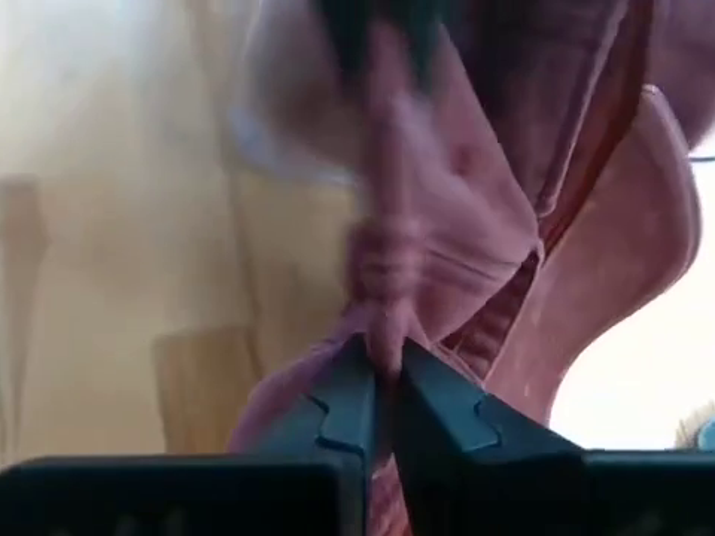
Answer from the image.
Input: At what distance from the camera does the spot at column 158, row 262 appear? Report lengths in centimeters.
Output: The spot at column 158, row 262 sits about 17.8 cm away.
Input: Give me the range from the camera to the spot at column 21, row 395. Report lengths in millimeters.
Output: That's 143 mm.
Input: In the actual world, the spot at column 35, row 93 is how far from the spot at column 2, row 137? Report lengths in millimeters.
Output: Just about 23 mm.
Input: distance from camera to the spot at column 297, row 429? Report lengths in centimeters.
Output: The camera is 6.3 cm from the spot at column 297, row 429.
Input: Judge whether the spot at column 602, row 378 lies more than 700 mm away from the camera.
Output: No.
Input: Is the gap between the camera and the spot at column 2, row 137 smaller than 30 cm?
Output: Yes.
